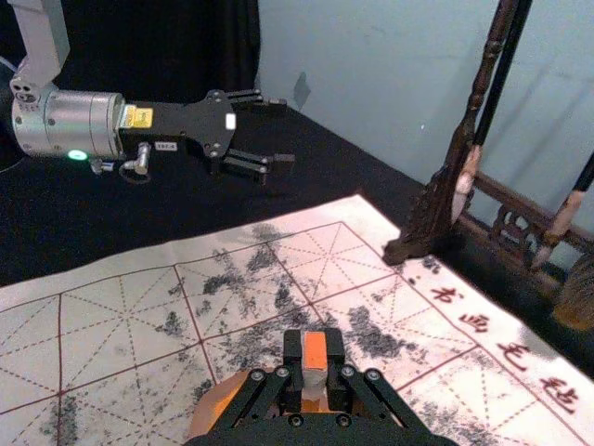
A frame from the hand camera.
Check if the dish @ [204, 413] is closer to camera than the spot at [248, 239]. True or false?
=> True.
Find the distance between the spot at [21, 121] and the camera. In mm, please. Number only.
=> 278
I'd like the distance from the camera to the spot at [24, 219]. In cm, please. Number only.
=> 40.8
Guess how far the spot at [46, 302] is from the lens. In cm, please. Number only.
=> 31.2
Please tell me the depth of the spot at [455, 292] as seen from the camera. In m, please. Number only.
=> 0.340
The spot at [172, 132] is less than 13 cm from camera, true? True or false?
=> False.
